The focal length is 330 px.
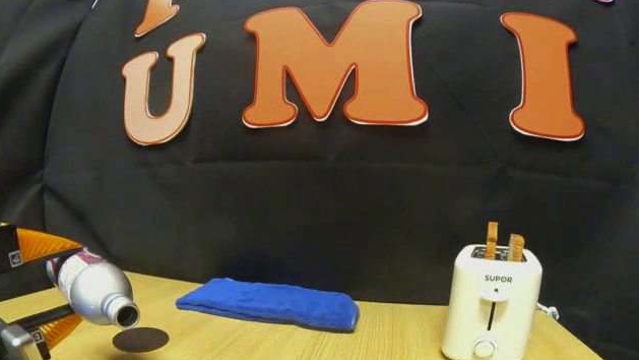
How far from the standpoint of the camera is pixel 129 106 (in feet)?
2.48

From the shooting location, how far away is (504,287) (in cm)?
30.4

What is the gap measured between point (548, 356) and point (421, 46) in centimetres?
59.5

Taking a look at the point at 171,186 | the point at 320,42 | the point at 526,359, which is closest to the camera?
the point at 526,359

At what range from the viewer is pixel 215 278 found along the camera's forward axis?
0.68 meters

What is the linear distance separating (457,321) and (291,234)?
0.37 metres

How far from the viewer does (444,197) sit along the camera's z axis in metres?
0.53

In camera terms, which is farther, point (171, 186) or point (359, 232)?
point (171, 186)

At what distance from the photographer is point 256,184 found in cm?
64.1

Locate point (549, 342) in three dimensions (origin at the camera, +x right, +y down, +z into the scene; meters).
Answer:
(0.358, 0.258, 0.342)

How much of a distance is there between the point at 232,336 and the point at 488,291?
38.1 cm

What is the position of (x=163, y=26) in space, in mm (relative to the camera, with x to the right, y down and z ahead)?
(-415, -500, 720)

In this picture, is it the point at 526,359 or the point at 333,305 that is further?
the point at 333,305

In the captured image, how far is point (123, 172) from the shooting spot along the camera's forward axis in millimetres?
759

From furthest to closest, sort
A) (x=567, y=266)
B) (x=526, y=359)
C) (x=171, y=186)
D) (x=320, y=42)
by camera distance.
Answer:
1. (x=171, y=186)
2. (x=320, y=42)
3. (x=567, y=266)
4. (x=526, y=359)

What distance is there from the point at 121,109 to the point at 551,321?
113.4 centimetres

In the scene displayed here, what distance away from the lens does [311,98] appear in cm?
59.5

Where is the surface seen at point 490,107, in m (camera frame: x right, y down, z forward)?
(0.280, -0.151, 0.479)

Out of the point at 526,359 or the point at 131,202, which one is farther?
the point at 131,202

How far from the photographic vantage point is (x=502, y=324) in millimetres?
301

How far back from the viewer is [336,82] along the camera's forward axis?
22.69 inches

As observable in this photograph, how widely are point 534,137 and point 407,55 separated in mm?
266

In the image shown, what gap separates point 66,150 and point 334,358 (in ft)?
3.50
